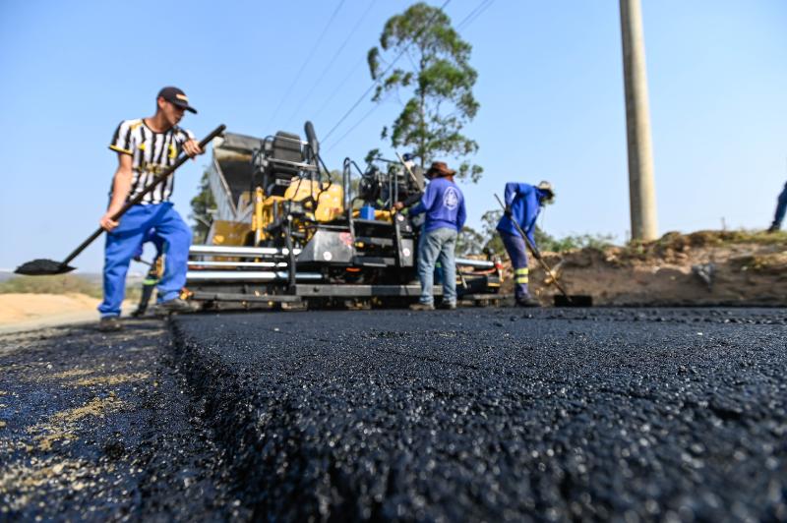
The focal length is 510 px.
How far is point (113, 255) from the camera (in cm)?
338.5
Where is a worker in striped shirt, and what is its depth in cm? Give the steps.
Pixel: (153, 208)
Endpoints: (118, 328), (163, 88)
Apparent span = sqrt((163 - 118)^2 + (328 - 88)^2) = 244 px
True span: about 170.1 cm
Depth = focal length * true span / apparent span = 510 * 170.1 / 244 = 355.5 cm
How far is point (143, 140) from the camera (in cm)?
350.7
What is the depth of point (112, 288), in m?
3.388
